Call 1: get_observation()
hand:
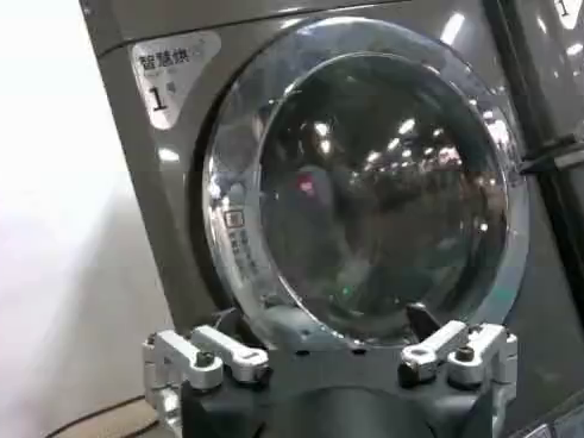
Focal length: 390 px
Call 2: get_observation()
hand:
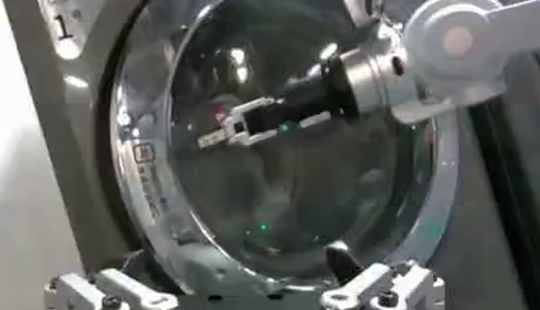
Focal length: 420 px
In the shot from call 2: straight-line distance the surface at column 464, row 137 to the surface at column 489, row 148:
62 mm
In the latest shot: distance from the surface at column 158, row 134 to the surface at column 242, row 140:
111 mm
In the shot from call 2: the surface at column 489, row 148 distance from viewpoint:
773 mm
